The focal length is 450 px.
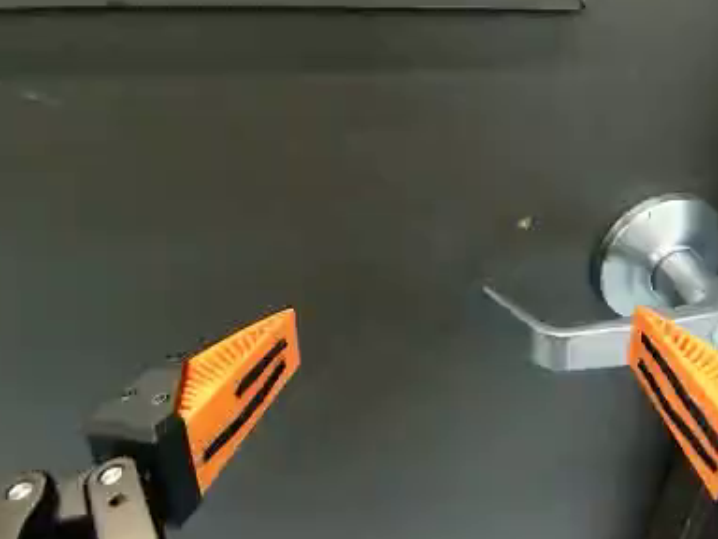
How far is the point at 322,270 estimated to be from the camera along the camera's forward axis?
25.4 cm

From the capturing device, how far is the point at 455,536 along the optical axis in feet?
1.259

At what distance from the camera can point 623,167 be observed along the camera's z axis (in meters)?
0.224

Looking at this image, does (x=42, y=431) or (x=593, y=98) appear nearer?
(x=593, y=98)

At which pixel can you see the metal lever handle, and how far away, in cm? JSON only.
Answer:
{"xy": [586, 347], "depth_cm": 20.2}

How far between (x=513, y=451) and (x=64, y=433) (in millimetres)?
287

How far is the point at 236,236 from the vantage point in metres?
0.243

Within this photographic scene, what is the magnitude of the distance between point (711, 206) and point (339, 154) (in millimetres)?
225

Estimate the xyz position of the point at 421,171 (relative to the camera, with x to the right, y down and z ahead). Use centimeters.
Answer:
(3.2, -5.1, 22.5)

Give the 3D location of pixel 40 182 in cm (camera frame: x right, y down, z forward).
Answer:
(-14.0, -4.1, 22.9)

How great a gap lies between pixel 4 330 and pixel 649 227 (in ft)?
1.149

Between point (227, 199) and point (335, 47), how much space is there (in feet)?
0.295

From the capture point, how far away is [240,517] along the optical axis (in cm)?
35.3

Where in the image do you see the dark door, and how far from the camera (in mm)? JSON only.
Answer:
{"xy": [401, 182], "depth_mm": 228}

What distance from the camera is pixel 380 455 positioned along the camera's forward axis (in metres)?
0.330

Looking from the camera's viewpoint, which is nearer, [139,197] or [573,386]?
[139,197]

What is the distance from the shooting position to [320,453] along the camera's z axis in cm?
32.5

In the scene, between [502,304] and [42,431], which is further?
[42,431]

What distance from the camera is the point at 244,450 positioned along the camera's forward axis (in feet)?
1.049
